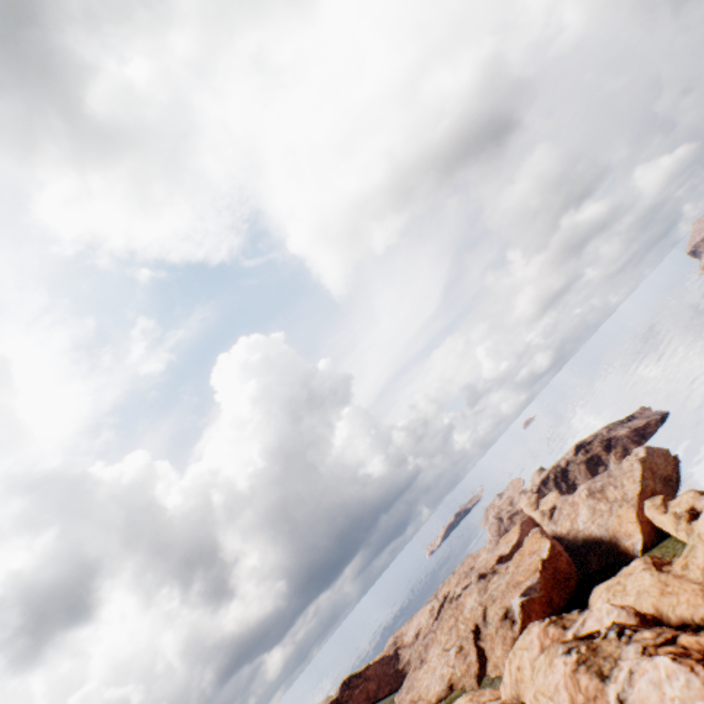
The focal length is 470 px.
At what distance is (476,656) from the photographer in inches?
2646

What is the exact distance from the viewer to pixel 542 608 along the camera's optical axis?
66.4 meters

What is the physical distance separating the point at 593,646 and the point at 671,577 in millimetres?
22205

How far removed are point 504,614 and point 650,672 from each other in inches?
1626

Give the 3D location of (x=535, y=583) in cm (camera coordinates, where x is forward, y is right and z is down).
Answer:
(6916, 2613, 3381)

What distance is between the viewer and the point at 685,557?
171ft

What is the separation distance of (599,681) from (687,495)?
1891 inches

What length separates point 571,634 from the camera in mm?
46731

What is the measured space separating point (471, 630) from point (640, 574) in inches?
1182

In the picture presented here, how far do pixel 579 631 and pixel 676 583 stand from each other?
11211mm

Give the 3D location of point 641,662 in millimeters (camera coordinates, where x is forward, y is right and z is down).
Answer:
(30562, 18133, 19743)

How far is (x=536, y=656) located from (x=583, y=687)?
1710 centimetres

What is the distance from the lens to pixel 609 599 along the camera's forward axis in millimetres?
55473

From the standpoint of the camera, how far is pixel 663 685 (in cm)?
2867

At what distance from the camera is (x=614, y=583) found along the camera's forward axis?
57675mm

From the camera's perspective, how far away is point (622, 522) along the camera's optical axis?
255ft

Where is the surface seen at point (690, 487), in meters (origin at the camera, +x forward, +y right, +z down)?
(80.06, 54.68, 22.38)

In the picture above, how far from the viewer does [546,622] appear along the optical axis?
4990 cm

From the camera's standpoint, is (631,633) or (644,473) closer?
(631,633)
